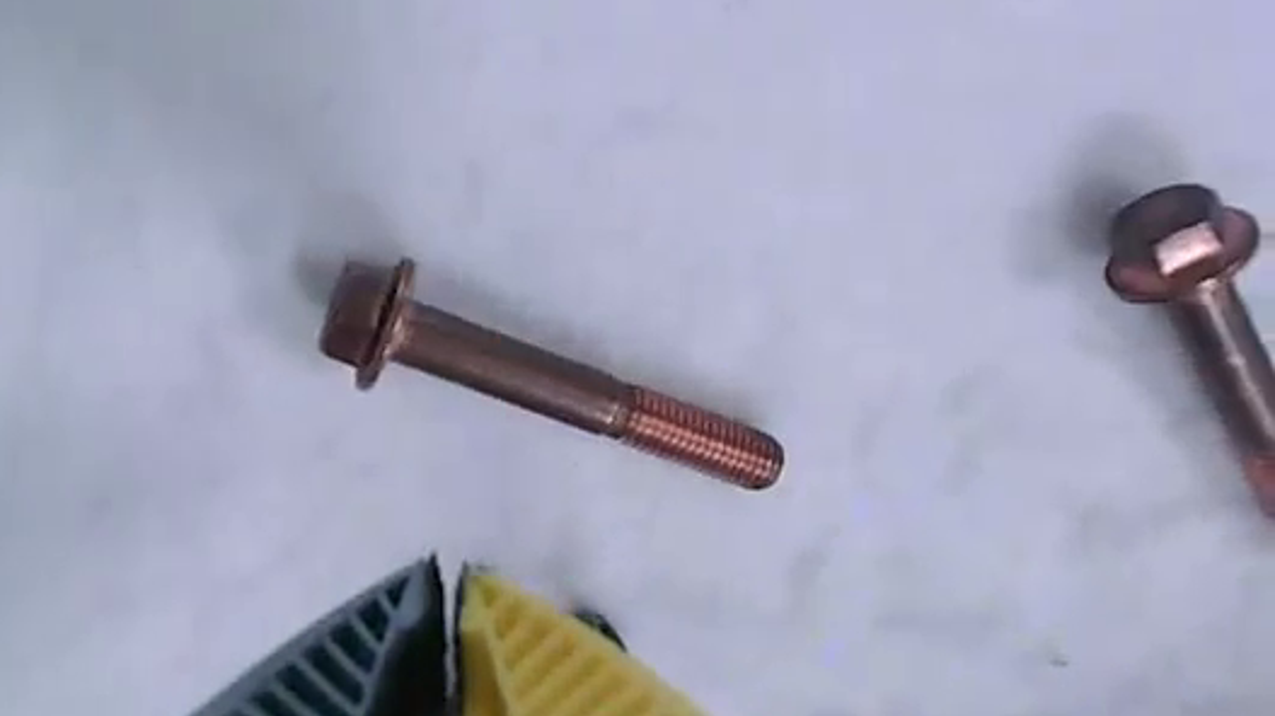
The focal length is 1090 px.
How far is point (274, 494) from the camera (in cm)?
17.9
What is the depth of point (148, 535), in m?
0.180
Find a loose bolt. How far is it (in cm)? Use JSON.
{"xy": [550, 383], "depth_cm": 16.9}
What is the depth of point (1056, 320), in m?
0.180
